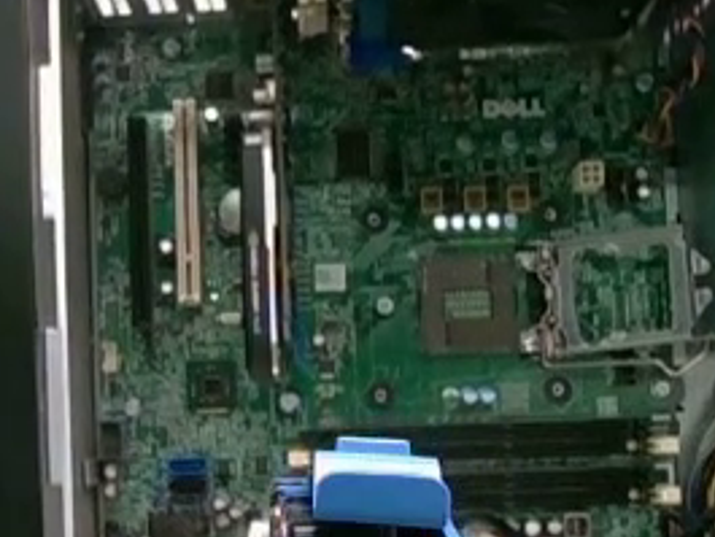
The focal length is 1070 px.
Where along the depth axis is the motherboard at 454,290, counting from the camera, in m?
0.460
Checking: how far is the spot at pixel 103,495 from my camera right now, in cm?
43.7
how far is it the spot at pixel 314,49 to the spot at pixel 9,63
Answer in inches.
7.4
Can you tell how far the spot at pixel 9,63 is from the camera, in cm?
30.8
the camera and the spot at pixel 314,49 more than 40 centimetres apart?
yes
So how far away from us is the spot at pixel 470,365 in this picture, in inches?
17.9
